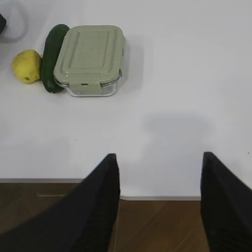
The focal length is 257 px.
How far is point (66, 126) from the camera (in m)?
0.401
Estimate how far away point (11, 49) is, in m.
0.505
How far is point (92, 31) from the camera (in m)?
0.448
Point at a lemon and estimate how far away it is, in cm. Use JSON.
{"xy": [27, 67], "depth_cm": 43.3}
